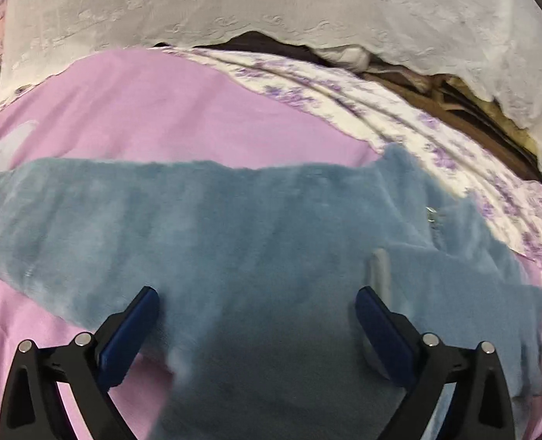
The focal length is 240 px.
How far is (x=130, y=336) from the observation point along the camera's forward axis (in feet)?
0.242

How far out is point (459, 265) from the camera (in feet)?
0.442

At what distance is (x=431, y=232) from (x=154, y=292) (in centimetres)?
21.3

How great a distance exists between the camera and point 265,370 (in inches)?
3.93

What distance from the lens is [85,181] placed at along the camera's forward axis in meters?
0.146

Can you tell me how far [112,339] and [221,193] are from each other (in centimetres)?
11.5

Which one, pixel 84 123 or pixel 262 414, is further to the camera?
pixel 84 123

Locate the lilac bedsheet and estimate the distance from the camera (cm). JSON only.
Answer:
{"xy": [167, 120], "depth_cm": 22.2}

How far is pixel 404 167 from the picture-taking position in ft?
0.600

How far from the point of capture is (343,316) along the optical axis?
0.123 metres

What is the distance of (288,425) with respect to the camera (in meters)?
0.083

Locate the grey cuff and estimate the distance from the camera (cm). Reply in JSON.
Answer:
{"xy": [380, 271], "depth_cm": 13.6}

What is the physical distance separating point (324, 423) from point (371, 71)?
0.573m

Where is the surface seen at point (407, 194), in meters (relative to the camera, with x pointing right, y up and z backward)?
(0.115, 0.022, -0.176)

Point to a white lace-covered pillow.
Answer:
[260, 11]

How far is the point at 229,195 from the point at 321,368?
0.397 feet

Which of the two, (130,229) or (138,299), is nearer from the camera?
(138,299)

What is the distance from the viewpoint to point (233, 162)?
0.200 meters

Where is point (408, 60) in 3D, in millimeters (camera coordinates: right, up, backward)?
(290, 328, -349)
